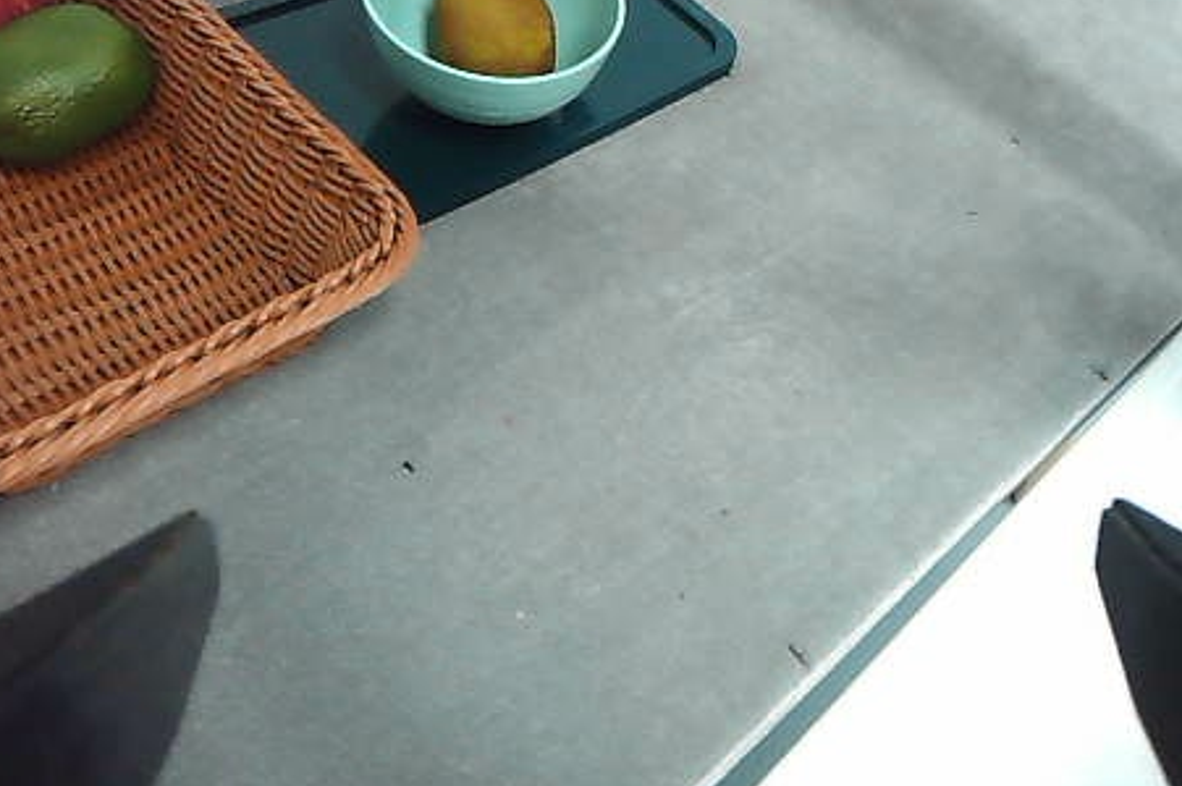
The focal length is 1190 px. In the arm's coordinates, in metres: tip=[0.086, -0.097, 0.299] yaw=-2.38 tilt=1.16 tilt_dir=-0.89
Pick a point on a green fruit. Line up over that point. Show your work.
Green fruit: pixel (61, 74)
Where the gripper would land: below the image
Offset right in the image ~ -0.199 m
Offset up in the image ~ 0.311 m
Image right, in the arm's axes = (cos(yaw), sin(yaw)) = (cos(-2.38), sin(-2.38)) = (-0.724, -0.690)
Image up, in the arm's axes = (-sin(yaw), cos(yaw)) = (0.690, -0.724)
Move = offset right * image right + offset up * image up = -0.199 * (-0.724, -0.690) + 0.311 * (0.690, -0.724) = (0.359, -0.088) m
Goal = tip + move = (0.086, -0.097) + (0.359, -0.088) = (0.445, -0.185) m
Length of the move = sqrt(0.359**2 + (-0.088)**2) = 0.370 m
Already lined up (within 0.02 m)? 0.370 >= 0.02, so no
